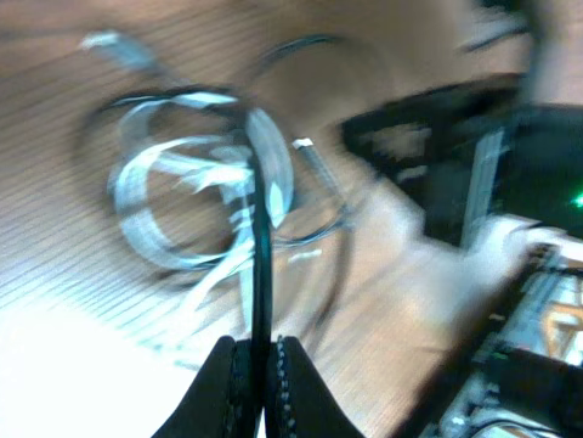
Prompt: From the camera's point of view, which is nearer: point 310,314 or point 63,161?
Response: Point 63,161

Prompt: Estimate the real-world distance between point 201,122 and point 310,314. Answer in cm. No need to be exact.
Response: Around 16 cm

Prompt: Quick one: point 122,252 or point 364,59, which is farther out from the camera?
Response: Point 364,59

Prompt: Would you say point 249,331 or point 143,297 is farther from the camera?
Response: Point 249,331

Prompt: I want to know how far point 201,122 is from the camera. Answer in cm. No need to be exact.
Response: Around 24 cm

Prompt: Straight-line distance, point 63,161 to point 249,331? Answer in cm. No need to be exact.
Response: Around 16 cm

Prompt: How far are point 364,59 and point 122,252 from each other? Answer in cm. No need to be exact.
Response: Around 24 cm

